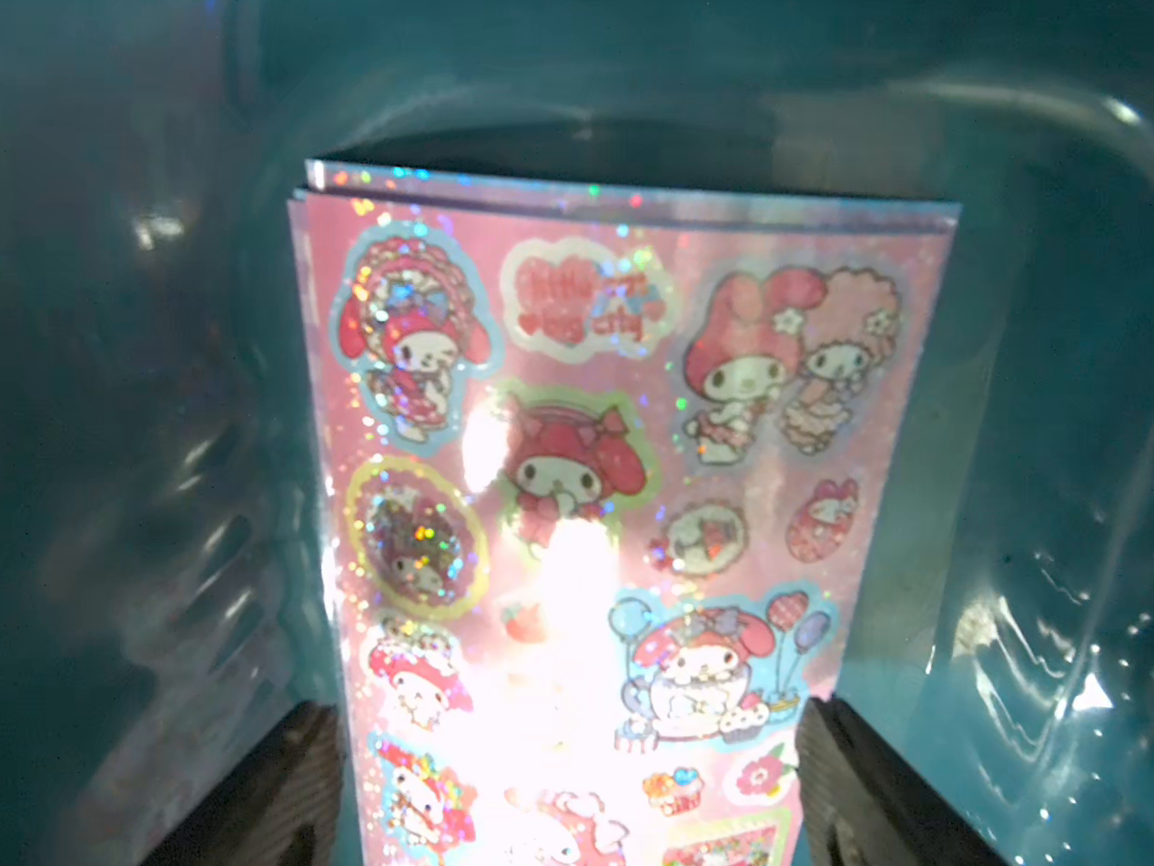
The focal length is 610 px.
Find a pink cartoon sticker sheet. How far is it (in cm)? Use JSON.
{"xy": [611, 378], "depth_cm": 9.1}
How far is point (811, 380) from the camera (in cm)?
9.2
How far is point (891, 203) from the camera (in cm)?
8.5
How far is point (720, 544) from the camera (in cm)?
10.1
